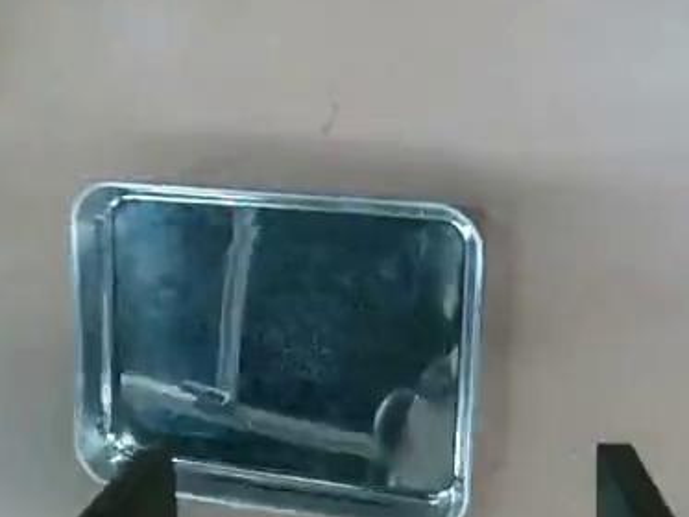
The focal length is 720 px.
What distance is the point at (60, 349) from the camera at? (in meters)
0.532 meters from the camera.
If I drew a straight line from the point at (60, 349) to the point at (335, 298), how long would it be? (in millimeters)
209 millimeters
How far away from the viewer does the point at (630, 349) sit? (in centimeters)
About 41.4 centimeters.
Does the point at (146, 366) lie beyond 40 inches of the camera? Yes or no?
no
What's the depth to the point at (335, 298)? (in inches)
I'd say 18.0 inches.
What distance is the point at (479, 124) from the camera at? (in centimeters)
41.6 centimeters from the camera.
